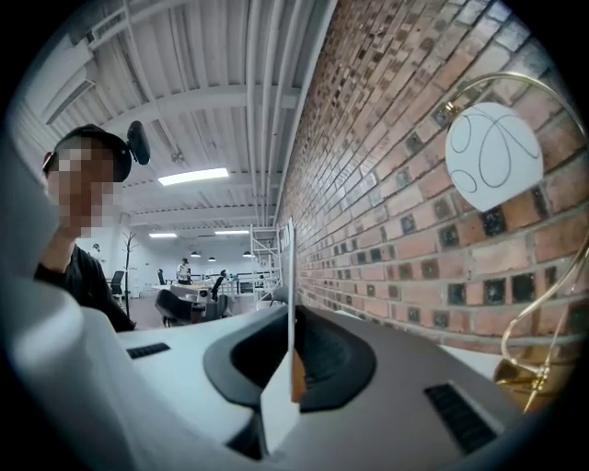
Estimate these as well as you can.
What's the distance to the spot at (x=318, y=234) from the camera position? Answer in m. Answer in a sentence.
=> From the viewpoint of this photo, the spot at (x=318, y=234) is 0.92m away.
Which sits in front relative to the camera, the spot at (x=308, y=352) or the spot at (x=312, y=279)? Answer in a sentence.
=> Of the two, the spot at (x=308, y=352) and the spot at (x=312, y=279), the one nearest the camera is the spot at (x=308, y=352).
The spot at (x=219, y=153) and the spot at (x=202, y=118): which one is nearer to the camera? Answer in a sentence.
=> Comparing the spot at (x=219, y=153) and the spot at (x=202, y=118), the smaller distance from the camera belongs to the spot at (x=202, y=118).
Please compare the spot at (x=205, y=254) and the spot at (x=306, y=282) and say which is nearer to the camera. Answer in a sentence.
=> Looking at the spot at (x=205, y=254) and the spot at (x=306, y=282), the camera sits closer to the spot at (x=306, y=282).
Distance from the spot at (x=205, y=254) to the spot at (x=312, y=279)? Answer in m. Answer in a sentence.
=> Taking depth into account, the spot at (x=312, y=279) and the spot at (x=205, y=254) are 4.91m apart.
